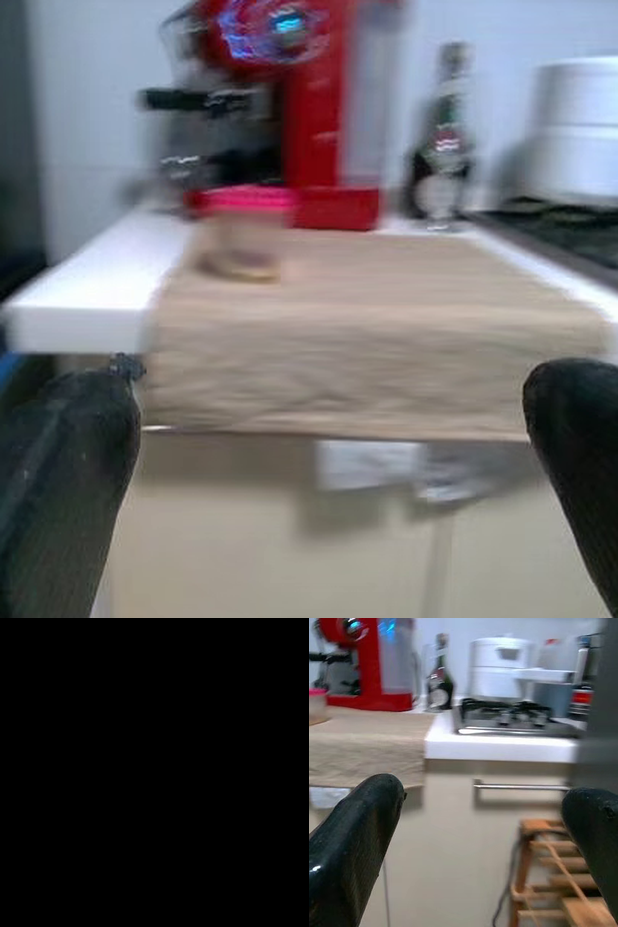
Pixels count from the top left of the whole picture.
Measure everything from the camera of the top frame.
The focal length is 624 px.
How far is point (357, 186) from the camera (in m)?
0.744
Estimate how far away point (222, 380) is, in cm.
41.7
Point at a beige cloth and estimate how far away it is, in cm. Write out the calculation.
Position in the image: (372, 317)
Edge pixels: (148, 327), (610, 345)
Apparent size = √((610 - 148)² + (345 - 327)²) = 462 px
Actual size ≈ 32.3 cm
Distance = focal length × actual size / apparent size = 624 × 32.3 / 462 = 43.6 cm
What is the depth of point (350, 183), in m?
0.741
